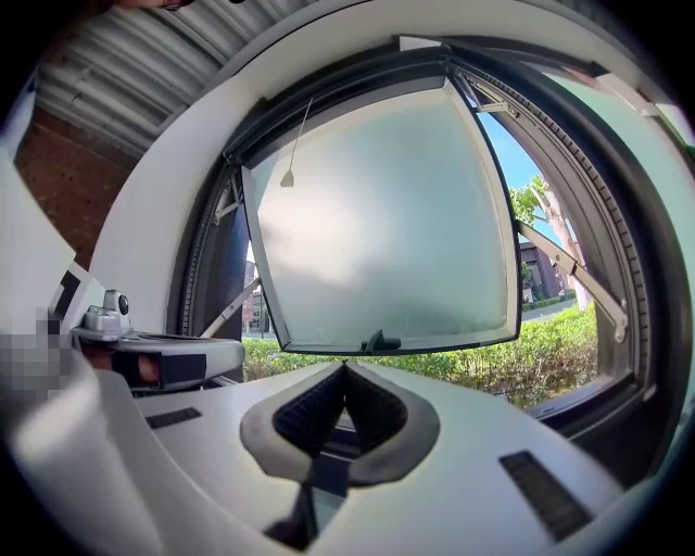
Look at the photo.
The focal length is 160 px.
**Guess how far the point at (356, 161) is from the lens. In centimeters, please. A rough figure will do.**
43 centimetres

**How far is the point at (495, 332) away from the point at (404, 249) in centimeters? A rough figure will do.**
35 centimetres

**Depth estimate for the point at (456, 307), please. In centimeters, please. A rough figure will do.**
40 centimetres

